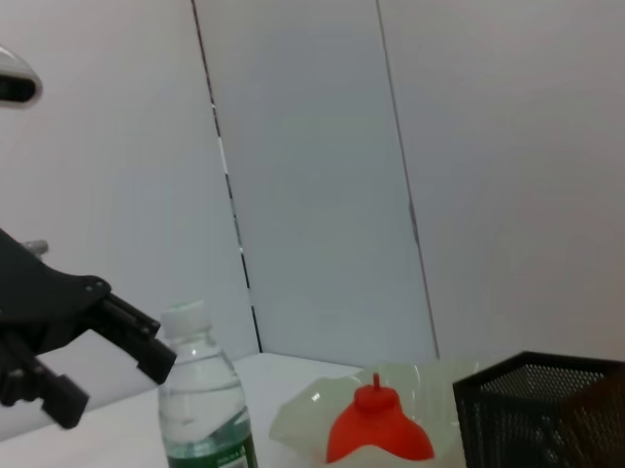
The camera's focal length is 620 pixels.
(1) Can you measure the spot at [266, 23] to the spot at [40, 171]? Answer in centimetres.
Solution: 37.1
(2) At what distance from the camera does the spot at [40, 171] appear? Answer in centimetres.
Solution: 87.1
(3) Give the depth of the spot at [142, 58] relative to the camera. Answer in centimetres.
Solution: 95.6
(4) Quick one: depth of the spot at [564, 36]? Answer in centimetres.
Solution: 53.1
(5) quick check: the spot at [401, 47] or the spot at [243, 448] closer to cam?
Solution: spot at [243, 448]
(6) Need depth of the spot at [466, 425] from the camera. Answer in centimetres.
Solution: 36.4
(7) The spot at [266, 23] is how far from the camera? Answer in centimetres.
Solution: 86.6
(8) For the log: distance between the spot at [466, 425] and the spot at [401, 47]? Answer in centimetres.
Solution: 44.6
